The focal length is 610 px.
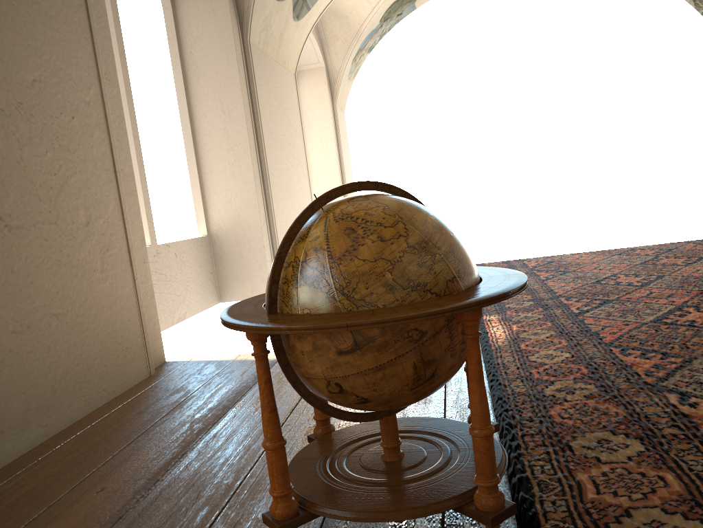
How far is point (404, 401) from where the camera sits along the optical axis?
2366 millimetres

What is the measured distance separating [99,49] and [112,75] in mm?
260

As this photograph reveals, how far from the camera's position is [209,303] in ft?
32.0

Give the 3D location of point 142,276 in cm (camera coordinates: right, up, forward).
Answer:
(-205, -1, 597)

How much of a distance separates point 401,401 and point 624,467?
3.83 ft

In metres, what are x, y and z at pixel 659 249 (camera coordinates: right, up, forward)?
(4.80, 0.41, 9.49)

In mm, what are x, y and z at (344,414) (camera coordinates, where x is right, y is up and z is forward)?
(-30, -570, 2504)

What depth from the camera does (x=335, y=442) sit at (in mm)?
2916

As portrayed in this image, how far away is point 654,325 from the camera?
5078mm

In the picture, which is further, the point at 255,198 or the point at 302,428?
the point at 255,198

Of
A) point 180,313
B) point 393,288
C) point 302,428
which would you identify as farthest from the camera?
point 180,313

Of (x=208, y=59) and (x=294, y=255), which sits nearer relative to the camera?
(x=294, y=255)

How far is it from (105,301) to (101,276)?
0.71 ft

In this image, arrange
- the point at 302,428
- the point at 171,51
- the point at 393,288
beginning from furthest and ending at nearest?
the point at 171,51 > the point at 302,428 > the point at 393,288

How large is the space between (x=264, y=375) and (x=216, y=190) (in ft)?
26.4

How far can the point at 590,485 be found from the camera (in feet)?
8.65

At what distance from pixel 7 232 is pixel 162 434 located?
1.71 m

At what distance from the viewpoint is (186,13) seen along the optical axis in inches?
378

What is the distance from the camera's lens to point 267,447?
7.52ft

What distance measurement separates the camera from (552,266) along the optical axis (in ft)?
30.2

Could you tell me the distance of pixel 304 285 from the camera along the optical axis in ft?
7.33

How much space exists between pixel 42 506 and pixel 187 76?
312 inches

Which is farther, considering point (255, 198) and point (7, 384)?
point (255, 198)
